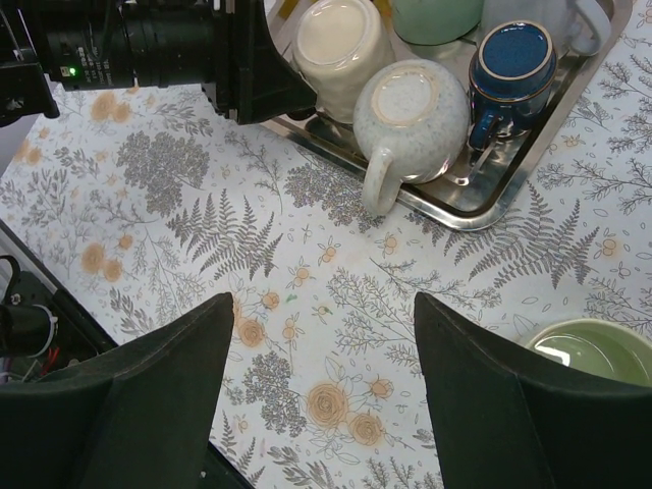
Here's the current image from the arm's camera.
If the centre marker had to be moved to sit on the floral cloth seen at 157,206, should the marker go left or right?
left
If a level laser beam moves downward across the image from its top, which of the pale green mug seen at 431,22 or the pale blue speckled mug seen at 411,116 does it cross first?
the pale green mug
